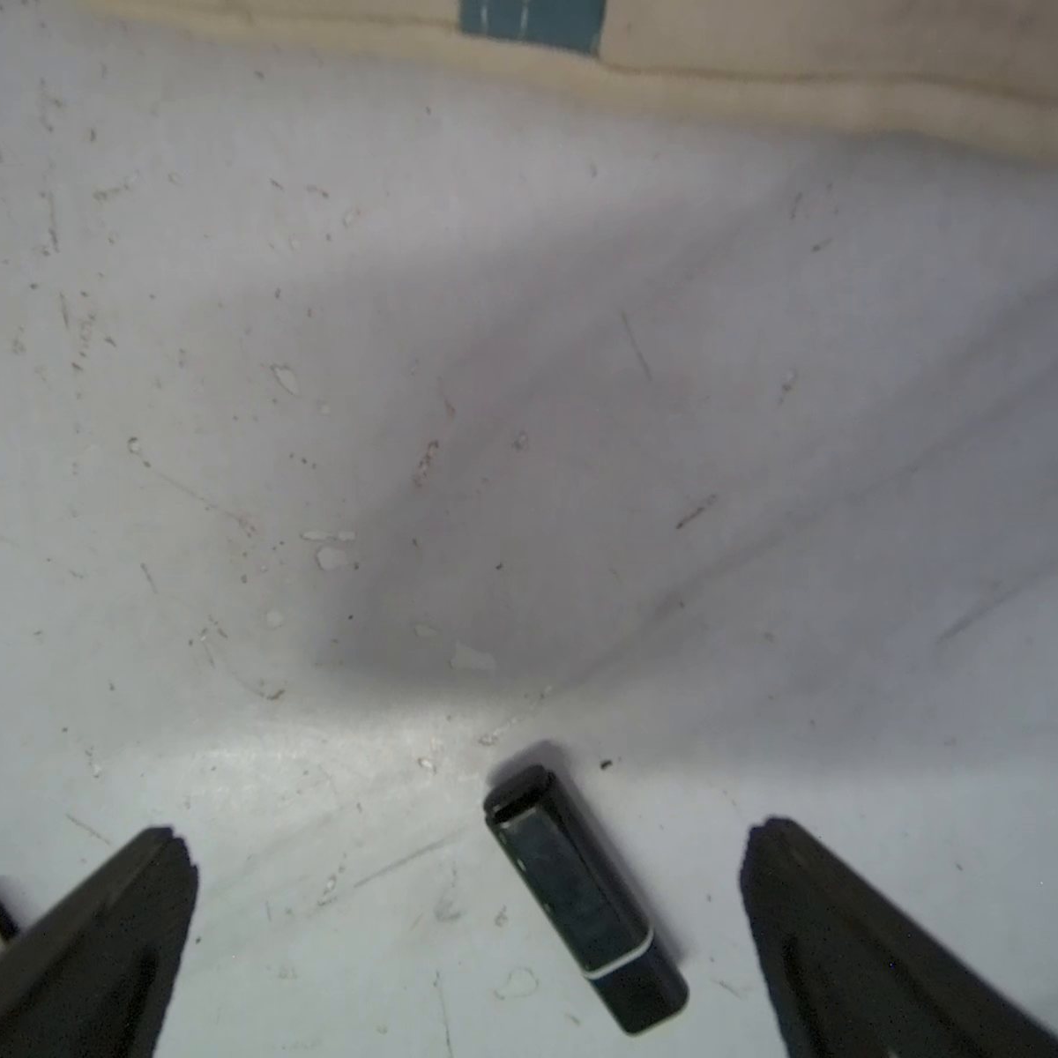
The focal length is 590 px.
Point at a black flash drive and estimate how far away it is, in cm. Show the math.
Location: (533, 821)
Endpoints: (551, 922), (619, 878)
Span in the image = √((619 − 551)² + (922 − 878)²) = 81 px
True span ≈ 1.6 cm
Distance from the camera = focal length × true span / span in the image = 590 × 1.6 / 81 = 11.7 cm
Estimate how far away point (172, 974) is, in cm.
9.7
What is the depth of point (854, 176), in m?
0.108
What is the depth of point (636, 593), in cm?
12.2
